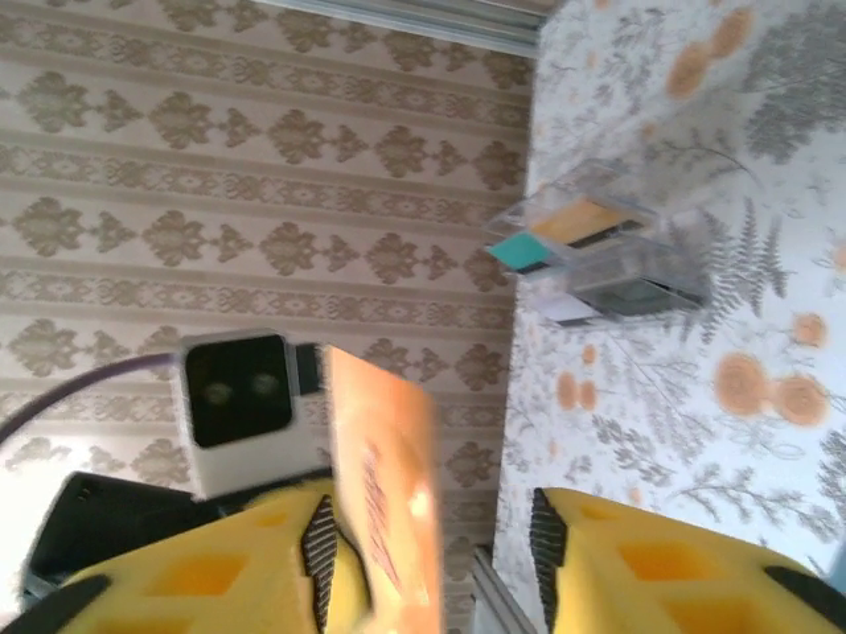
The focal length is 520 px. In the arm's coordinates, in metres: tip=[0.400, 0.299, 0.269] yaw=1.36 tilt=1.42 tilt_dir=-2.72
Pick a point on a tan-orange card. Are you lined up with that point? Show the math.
Tan-orange card: pixel (385, 493)
Going straight down, the gripper lands at: (433, 513)
Offset right in the image ~ -0.019 m
Offset up in the image ~ 0.006 m
Image right, in the arm's axes = (cos(yaw), sin(yaw)) = (cos(1.36), sin(1.36)) = (0.209, 0.978)
Image up, in the arm's axes = (-sin(yaw), cos(yaw)) = (-0.978, 0.209)
Move = offset right * image right + offset up * image up = -0.019 * (0.209, 0.978) + 0.006 * (-0.978, 0.209) = (-0.010, -0.017) m
New position = tip + move = (0.400, 0.299) + (-0.010, -0.017) = (0.390, 0.282) m
Length of the move = sqrt((-0.010)**2 + (-0.017)**2) = 0.01972 m
Lined up (within 0.02 m)? 0.01972 < 0.02, so yes
